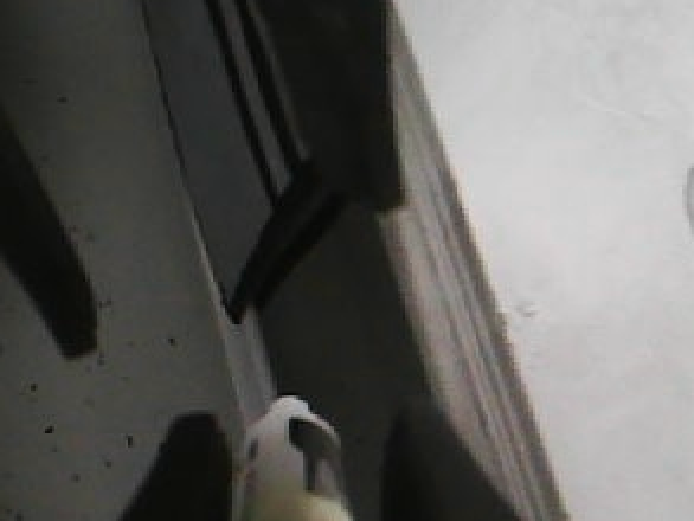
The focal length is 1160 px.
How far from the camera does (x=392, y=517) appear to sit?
92mm

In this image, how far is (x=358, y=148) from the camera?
150 mm

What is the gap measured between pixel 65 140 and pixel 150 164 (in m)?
0.09

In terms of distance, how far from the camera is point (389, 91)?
146 mm

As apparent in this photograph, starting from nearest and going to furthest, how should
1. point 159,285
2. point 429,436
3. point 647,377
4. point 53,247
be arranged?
point 429,436 → point 53,247 → point 647,377 → point 159,285

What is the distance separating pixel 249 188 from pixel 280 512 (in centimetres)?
43.9

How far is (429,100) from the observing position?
0.27m

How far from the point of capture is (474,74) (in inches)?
10.46

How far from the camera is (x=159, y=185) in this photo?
121.9cm

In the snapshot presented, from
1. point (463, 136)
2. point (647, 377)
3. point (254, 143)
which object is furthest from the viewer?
point (254, 143)

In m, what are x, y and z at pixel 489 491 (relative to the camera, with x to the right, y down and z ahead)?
(0.011, 0.018, 0.095)

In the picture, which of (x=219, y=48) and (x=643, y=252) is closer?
(x=643, y=252)

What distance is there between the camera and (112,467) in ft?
3.68

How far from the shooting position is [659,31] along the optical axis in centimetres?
24.3

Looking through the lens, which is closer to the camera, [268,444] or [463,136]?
[268,444]

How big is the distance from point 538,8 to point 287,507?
0.18 m

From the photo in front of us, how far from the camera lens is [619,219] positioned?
0.25 metres

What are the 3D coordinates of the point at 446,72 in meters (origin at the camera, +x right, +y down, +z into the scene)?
(0.023, -0.044, 0.270)

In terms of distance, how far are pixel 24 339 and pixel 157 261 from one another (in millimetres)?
154

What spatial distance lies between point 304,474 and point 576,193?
15.5 centimetres

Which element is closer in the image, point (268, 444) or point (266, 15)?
point (268, 444)

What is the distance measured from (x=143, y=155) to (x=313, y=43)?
110.1cm

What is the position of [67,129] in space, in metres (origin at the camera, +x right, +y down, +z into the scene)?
(-0.298, -0.140, 1.216)
